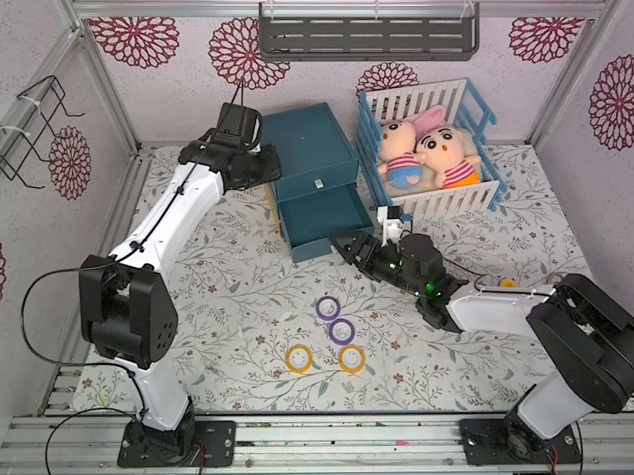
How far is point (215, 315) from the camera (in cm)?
91.3
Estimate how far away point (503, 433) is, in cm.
75.5
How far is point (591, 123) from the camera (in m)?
1.043
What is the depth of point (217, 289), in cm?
95.6
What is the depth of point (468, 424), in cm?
78.0
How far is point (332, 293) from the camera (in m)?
0.946
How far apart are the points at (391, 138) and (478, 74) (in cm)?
31.1
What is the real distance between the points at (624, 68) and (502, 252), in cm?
48.6
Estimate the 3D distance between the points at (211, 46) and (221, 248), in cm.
50.1
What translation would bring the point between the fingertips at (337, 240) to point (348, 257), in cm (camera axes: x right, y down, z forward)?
1.5, 1.9, -9.2
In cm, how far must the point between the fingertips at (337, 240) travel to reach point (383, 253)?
11.5
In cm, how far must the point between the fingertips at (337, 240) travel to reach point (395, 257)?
13.8
